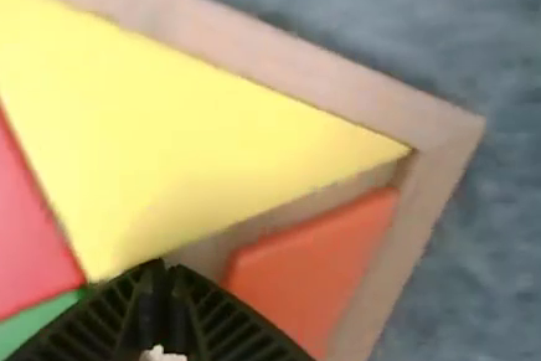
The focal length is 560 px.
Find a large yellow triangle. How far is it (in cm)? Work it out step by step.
Position in the image: (155, 149)
Endpoints: (80, 260), (170, 49)
Span in pixels = sqrt((170 - 80)^2 + (260 - 49)^2) = 229 px
Real span: about 5.0 cm
Distance = focal length * real span / span in pixels = 560 * 5.0 / 229 = 12.2 cm
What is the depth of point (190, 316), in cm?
10.9
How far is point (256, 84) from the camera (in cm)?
11.5
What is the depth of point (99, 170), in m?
0.119
